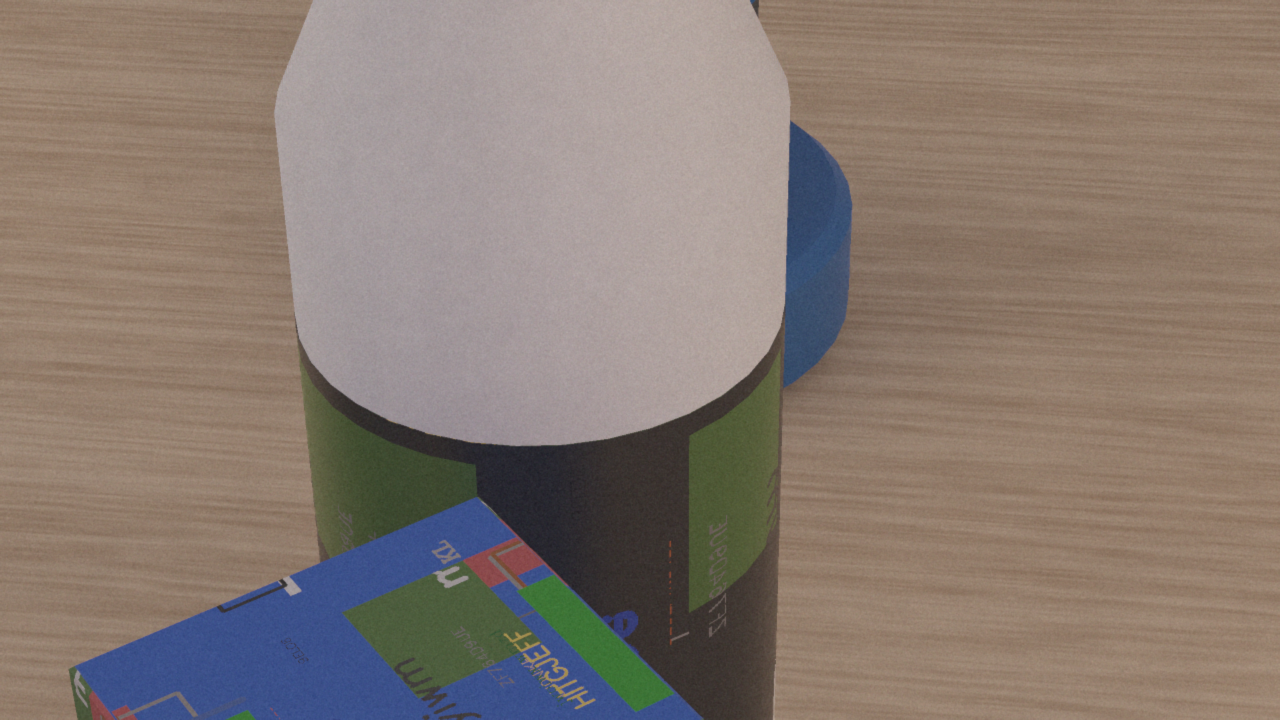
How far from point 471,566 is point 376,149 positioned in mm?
63

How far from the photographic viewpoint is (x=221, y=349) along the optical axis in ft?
2.19

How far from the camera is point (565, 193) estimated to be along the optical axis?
36.6cm

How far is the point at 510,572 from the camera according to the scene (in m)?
0.34

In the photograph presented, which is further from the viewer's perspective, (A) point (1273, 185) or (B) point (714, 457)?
(A) point (1273, 185)

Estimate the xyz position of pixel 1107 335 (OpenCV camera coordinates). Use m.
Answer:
(0.116, -0.006, 0.668)

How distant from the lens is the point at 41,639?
580mm

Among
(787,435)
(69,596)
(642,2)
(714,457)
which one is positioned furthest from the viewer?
(787,435)

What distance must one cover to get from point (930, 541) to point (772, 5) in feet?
0.83

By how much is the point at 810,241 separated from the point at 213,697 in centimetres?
33.5

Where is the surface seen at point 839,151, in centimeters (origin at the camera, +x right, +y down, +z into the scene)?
(5.5, -5.7, 73.9)

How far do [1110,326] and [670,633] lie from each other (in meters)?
0.28

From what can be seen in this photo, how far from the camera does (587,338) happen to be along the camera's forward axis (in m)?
0.38

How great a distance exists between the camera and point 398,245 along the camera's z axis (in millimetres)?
374

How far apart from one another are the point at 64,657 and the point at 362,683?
0.27 meters

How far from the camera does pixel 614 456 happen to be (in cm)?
39.2

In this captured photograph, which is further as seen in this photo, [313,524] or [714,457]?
[313,524]

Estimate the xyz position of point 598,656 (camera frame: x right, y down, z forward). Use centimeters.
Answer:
(-0.5, 3.6, 33.0)

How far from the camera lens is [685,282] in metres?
0.38

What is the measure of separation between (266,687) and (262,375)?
337mm

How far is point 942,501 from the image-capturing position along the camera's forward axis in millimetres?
615

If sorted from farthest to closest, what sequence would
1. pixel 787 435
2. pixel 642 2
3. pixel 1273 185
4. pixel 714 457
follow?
pixel 1273 185, pixel 787 435, pixel 714 457, pixel 642 2

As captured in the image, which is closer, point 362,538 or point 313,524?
point 362,538
